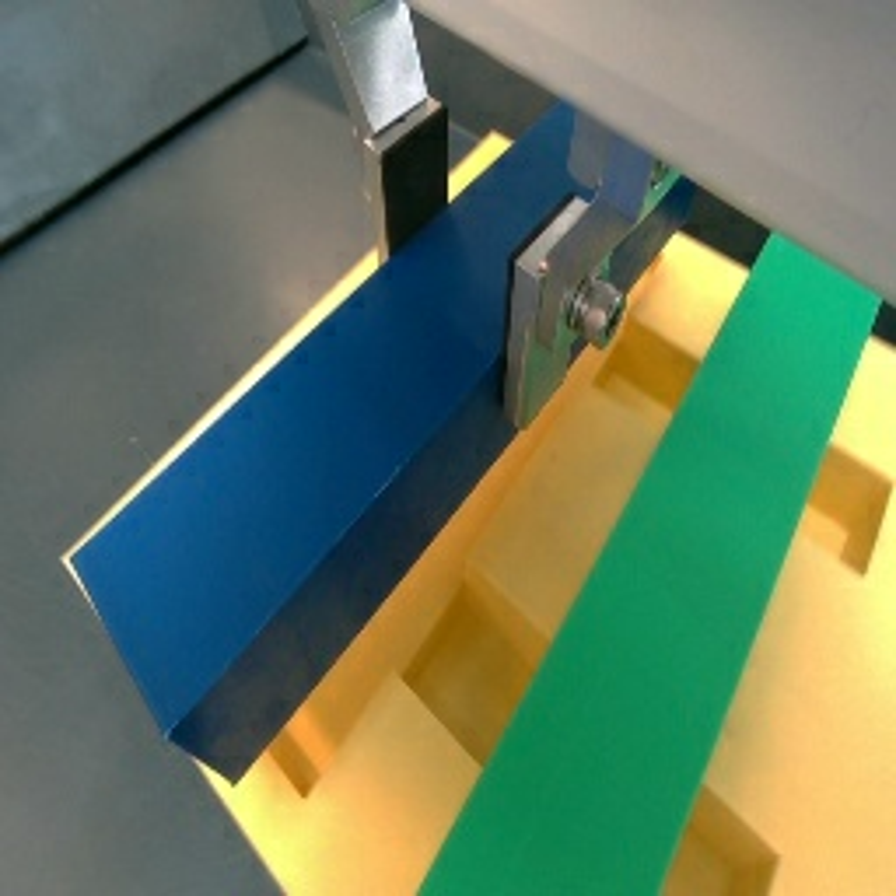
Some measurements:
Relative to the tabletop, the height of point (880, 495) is 4.7 centimeters.
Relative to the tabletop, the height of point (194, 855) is 0.0 centimeters.
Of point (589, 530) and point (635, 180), point (635, 180) is higher.
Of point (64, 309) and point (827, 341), point (64, 309) is lower.
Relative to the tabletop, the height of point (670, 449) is 8.1 centimeters.
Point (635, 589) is 8.1 centimeters above the tabletop.
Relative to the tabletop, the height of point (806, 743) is 5.4 centimeters.
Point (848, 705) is 5.4 centimeters above the tabletop.
